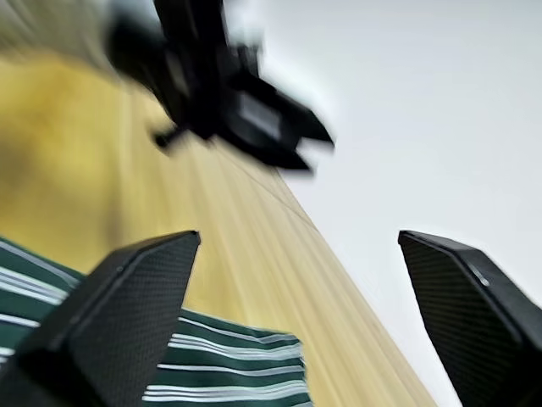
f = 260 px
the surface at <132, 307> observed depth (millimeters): 62
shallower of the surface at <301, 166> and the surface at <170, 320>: surface at <170, 320>
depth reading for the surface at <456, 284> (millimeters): 66
